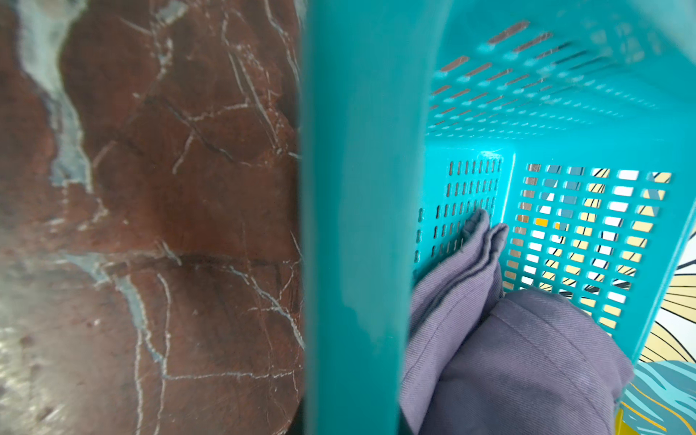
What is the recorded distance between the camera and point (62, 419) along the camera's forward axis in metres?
0.089

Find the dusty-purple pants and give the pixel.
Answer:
(508, 357)

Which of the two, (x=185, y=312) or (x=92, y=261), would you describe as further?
(x=185, y=312)

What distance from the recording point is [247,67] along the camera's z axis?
10.2cm

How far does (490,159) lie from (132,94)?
0.238 meters

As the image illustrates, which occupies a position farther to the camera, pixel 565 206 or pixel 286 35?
pixel 565 206

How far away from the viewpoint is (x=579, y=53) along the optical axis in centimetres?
7.8

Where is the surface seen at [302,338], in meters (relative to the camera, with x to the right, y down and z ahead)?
(-0.027, 0.071, 0.151)

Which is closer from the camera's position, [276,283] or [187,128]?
[187,128]

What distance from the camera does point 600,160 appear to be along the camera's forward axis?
0.602 feet

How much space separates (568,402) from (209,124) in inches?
9.71

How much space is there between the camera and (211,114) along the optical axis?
0.321 ft

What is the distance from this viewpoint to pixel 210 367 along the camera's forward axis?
0.119m

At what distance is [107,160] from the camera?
8.2 cm

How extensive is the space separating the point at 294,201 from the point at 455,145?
12.6cm

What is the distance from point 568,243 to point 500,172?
78 mm

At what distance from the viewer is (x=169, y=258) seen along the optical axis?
0.099 m

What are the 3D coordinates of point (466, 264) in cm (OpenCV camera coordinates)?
(9.8, 3.8, 19.9)
